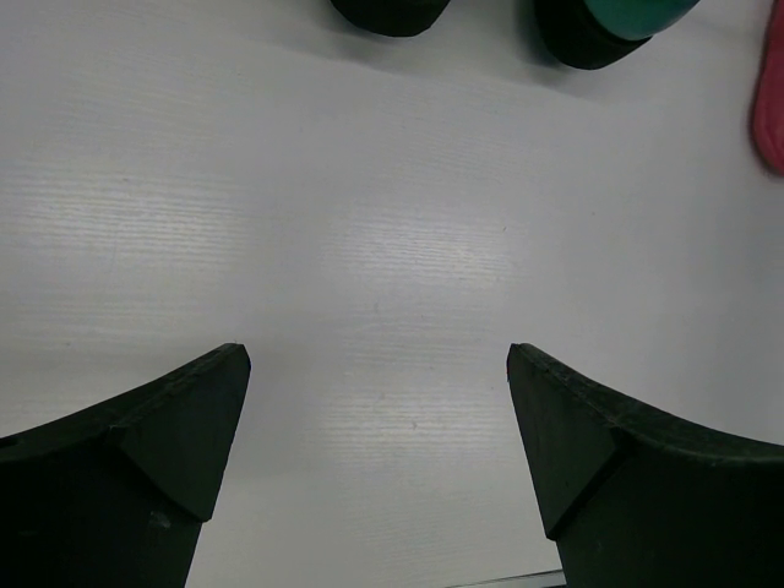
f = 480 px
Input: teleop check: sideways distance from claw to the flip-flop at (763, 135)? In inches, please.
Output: 12.5 inches right
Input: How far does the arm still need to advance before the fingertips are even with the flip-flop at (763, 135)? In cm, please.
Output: 27.9 centimetres
